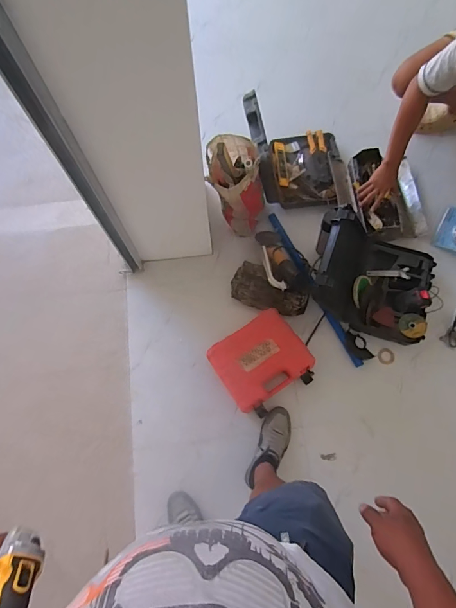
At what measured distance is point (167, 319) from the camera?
140.8cm

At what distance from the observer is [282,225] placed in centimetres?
151.0

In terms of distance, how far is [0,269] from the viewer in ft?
4.951

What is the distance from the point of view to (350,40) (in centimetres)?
182.2

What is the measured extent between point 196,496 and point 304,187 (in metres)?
1.240

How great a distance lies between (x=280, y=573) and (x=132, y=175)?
3.166 ft

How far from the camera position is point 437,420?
4.138ft

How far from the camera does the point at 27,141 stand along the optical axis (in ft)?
5.374

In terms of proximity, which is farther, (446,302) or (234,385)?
(446,302)

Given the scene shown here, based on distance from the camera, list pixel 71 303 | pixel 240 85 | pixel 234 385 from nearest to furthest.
pixel 234 385
pixel 71 303
pixel 240 85

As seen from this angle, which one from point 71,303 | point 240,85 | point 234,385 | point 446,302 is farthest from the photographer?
point 240,85

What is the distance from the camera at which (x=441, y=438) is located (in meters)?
1.240

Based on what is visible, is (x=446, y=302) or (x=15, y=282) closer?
(x=446, y=302)

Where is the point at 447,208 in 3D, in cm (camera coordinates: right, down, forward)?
(88.6, -38.5, 147.1)

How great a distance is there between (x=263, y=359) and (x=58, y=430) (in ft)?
2.610

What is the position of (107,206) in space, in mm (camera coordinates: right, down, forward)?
(-350, -283, 1059)

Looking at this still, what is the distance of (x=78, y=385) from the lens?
1.367 m

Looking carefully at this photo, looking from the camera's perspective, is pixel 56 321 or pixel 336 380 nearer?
pixel 336 380

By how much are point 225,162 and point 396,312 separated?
814 mm

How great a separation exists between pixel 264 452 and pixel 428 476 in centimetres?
55.5

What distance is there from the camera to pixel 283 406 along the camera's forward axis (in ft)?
4.147

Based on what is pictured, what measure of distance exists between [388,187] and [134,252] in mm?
995

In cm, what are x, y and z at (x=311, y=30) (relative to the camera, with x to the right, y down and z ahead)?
(41.9, -136.7, 182.3)
